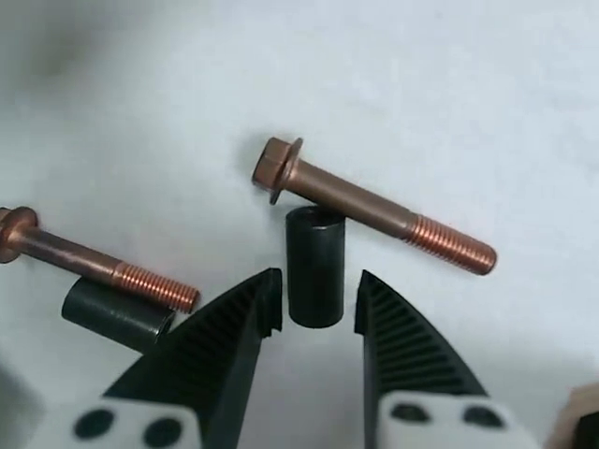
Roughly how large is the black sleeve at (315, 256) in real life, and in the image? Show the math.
True size ≈ 3.8 cm
Opposite edges: (315, 206), (315, 327)
Size in pixels = 327 − 206 = 121 px
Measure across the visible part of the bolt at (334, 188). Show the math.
True size ≈ 6.1 cm
Opposite edges: (258, 162), (455, 229)
Size in pixels = √((455 − 258)² + (229 − 162)²) = 208 px
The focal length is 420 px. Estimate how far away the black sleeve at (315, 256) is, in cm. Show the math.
Depth = focal length × true size / size in pixels = 420 × 3.8 / 121 = 13.2 cm
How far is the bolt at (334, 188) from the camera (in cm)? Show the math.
Depth = focal length × true size / size in pixels = 420 × 6.1 / 208 = 12.3 cm
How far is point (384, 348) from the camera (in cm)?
9.8
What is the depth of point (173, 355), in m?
0.096
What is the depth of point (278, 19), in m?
0.113
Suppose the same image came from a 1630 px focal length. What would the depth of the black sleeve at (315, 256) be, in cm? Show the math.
Depth = focal length × true size / size in pixels = 1630 × 3.8 / 121 = 51.2 cm
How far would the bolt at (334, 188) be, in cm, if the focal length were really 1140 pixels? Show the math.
Depth = focal length × true size / size in pixels = 1140 × 6.1 / 208 = 33.4 cm
